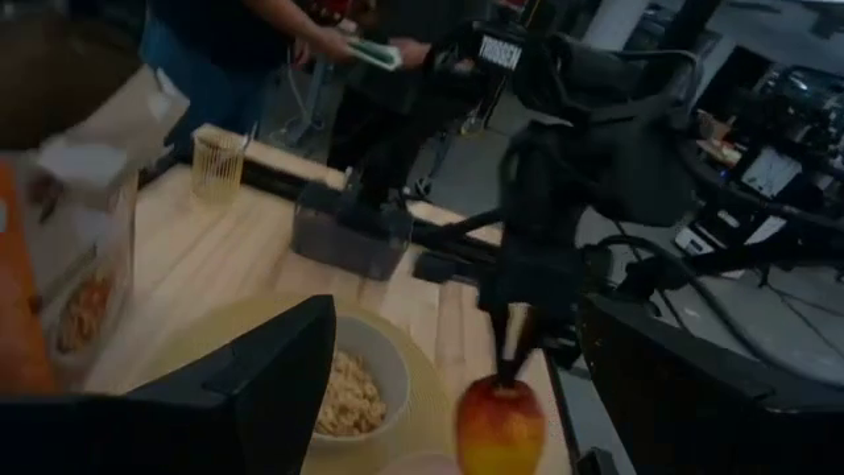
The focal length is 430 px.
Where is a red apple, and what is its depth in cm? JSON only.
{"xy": [499, 411], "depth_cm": 33.2}
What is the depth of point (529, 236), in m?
0.315
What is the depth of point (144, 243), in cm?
60.8
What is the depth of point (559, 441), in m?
0.595
